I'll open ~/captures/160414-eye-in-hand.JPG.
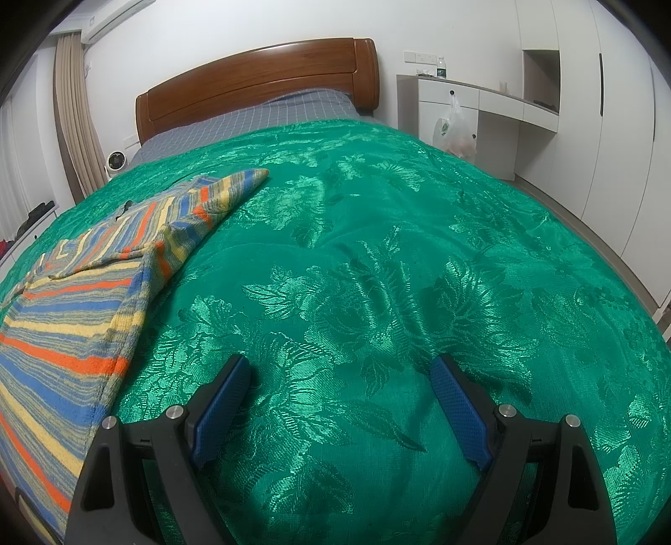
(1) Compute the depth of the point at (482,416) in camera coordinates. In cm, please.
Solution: 6.3 cm
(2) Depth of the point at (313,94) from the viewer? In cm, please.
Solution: 120.1 cm
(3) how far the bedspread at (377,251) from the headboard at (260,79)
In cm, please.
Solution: 177.0 cm
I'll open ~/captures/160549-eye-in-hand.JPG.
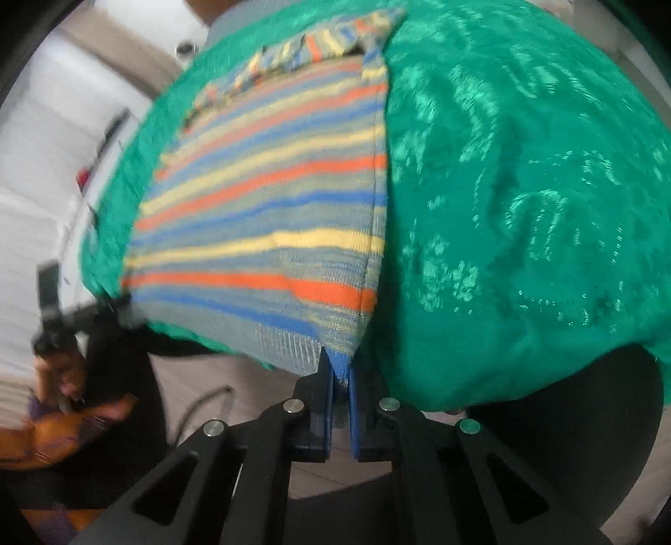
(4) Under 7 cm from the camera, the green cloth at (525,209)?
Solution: no
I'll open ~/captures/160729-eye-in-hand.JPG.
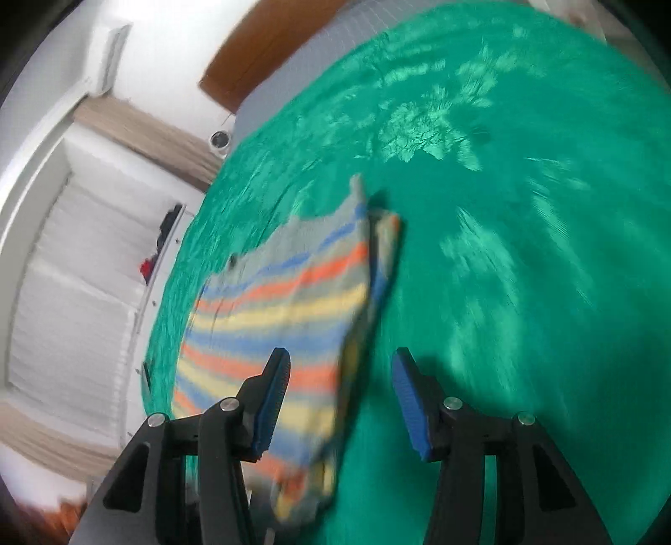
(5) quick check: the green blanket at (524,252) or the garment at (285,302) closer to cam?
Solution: the green blanket
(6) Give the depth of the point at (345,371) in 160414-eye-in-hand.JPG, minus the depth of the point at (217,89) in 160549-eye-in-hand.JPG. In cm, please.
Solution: -18.7 cm
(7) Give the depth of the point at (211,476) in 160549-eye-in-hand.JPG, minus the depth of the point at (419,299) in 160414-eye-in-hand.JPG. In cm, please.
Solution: -7.6 cm
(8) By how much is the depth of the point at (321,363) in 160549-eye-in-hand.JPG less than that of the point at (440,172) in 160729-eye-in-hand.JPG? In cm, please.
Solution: 4.4 cm
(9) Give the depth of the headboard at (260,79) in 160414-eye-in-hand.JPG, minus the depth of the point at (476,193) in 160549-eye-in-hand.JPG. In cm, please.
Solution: 109.9 cm
